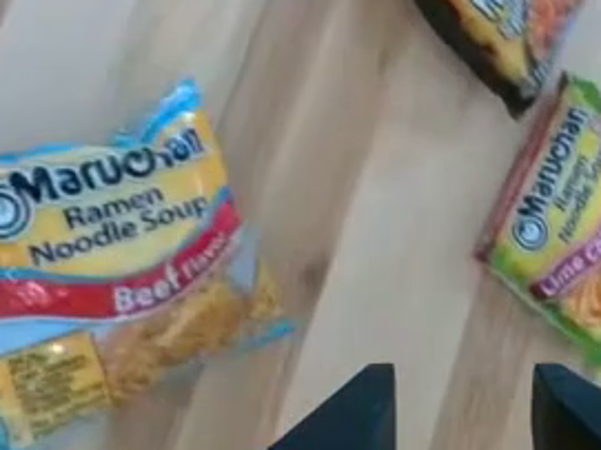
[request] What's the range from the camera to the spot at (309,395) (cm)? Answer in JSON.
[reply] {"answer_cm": 35.4}
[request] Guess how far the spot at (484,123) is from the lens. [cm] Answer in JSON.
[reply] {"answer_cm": 41.2}
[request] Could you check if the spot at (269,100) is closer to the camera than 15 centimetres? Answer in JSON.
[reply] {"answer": false}
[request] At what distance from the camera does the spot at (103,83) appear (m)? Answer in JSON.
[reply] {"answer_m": 0.335}
